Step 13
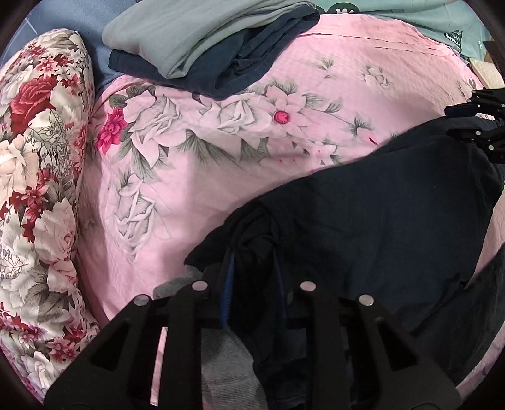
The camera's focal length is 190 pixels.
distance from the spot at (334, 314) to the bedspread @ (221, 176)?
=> ~4.8 inches
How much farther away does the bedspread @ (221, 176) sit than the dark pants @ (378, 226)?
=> About 1.3 inches further away.
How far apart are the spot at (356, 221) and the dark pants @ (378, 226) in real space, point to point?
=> It comes to 0.8 inches.
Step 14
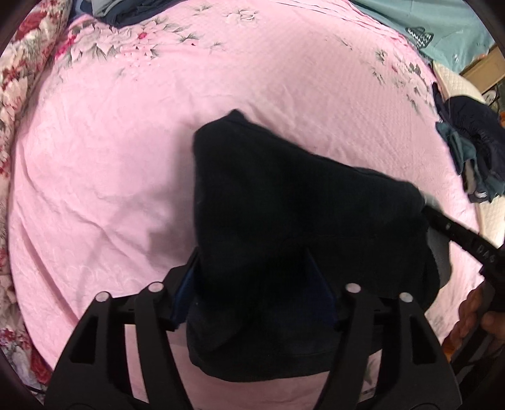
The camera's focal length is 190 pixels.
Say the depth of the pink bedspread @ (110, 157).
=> The camera is 5.5 inches from the pink bedspread @ (110, 157).
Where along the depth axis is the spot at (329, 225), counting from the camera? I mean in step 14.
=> Roughly 4.3 inches.
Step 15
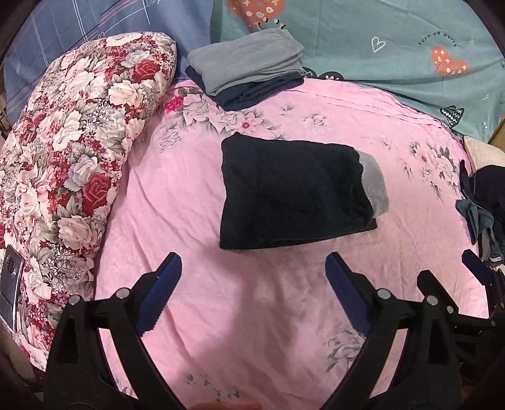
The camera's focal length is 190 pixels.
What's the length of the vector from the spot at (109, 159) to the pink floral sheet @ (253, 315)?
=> 13.1 inches or so.
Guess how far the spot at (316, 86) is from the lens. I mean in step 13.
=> Somewhere near 6.6 inches.
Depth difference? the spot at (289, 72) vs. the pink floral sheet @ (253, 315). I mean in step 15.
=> It's 6.2 inches farther away.
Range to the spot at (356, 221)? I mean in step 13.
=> Its depth is about 4.6 inches.
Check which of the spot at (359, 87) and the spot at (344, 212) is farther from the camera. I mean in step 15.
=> The spot at (359, 87) is the farther one.
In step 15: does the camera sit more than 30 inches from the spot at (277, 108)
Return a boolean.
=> False
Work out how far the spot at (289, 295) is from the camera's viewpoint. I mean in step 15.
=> 9.4 inches from the camera.
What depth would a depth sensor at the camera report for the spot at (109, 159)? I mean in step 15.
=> 10.3 inches or so.
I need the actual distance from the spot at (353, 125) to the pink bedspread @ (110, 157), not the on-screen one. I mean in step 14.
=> Straight line: 10.3 inches.
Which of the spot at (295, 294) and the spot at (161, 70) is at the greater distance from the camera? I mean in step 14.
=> The more distant is the spot at (161, 70).
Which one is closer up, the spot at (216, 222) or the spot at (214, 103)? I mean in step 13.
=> The spot at (216, 222), it seems.
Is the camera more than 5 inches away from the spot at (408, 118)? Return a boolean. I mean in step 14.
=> True
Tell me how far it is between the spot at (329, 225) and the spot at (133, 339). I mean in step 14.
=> ~7.4 inches
